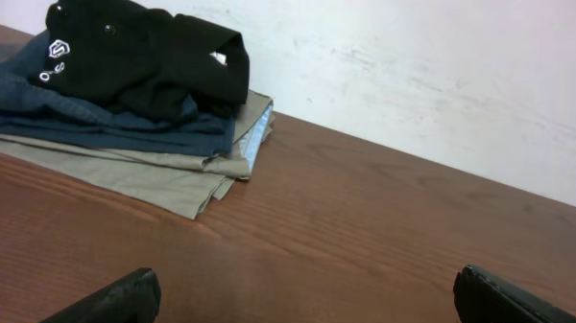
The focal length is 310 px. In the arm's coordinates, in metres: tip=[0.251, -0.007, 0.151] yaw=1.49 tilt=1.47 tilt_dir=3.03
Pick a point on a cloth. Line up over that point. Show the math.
Cloth: pixel (130, 60)
Where the gripper would land: below the picture
Gap right in the picture ≈ -0.192 m
Gap up in the picture ≈ 0.298 m
Picture right, in the arm's axes = (cos(yaw), sin(yaw)) = (cos(1.49), sin(1.49)) = (0.081, 0.997)
Picture up, in the arm's axes = (-sin(yaw), cos(yaw)) = (-0.997, 0.081)
Move = gap right × picture right + gap up × picture up = -0.192 × (0.081, 0.997) + 0.298 × (-0.997, 0.081) = (-0.313, -0.167) m
Target = tip + move = (0.251, -0.007) + (-0.313, -0.167) = (-0.062, -0.174) m
Distance to move = √((-0.313)² + (-0.167)²) = 0.355 m
Already lined up (within 0.02 m)? 0.355 ≥ 0.02, so no
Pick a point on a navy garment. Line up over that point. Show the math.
Navy garment: pixel (44, 115)
Where the gripper would land: below the picture
Gap right in the picture ≈ -0.243 m
Gap up in the picture ≈ 0.232 m
Picture right, in the arm's axes = (cos(yaw), sin(yaw)) = (cos(1.49), sin(1.49)) = (0.081, 0.997)
Picture up, in the arm's axes = (-sin(yaw), cos(yaw)) = (-0.997, 0.081)
Move = gap right × picture right + gap up × picture up = -0.243 × (0.081, 0.997) + 0.232 × (-0.997, 0.081) = (-0.251, -0.223) m
Target = tip + move = (0.251, -0.007) + (-0.251, -0.223) = (0.000, -0.230) m
Distance to move = √((-0.251)² + (-0.223)²) = 0.336 m
Already lined up (within 0.02 m)? 0.336 ≥ 0.02, so no
